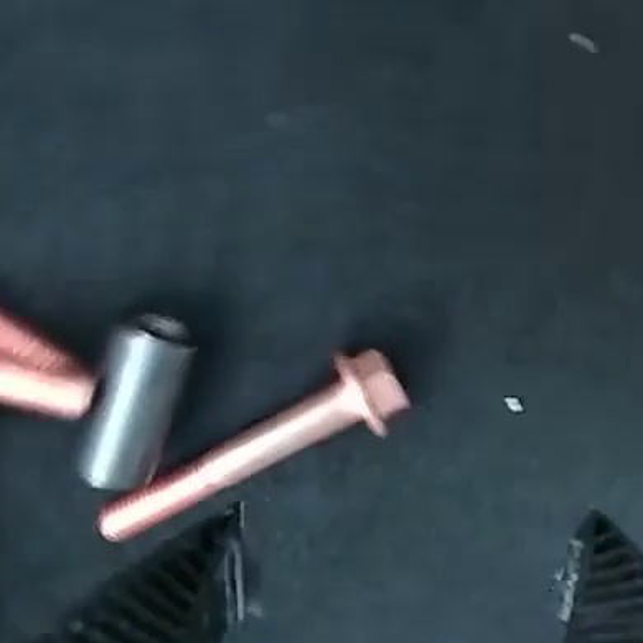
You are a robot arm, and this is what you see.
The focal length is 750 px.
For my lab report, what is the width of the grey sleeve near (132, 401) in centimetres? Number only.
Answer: 1.6
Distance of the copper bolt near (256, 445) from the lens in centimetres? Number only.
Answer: 17.7
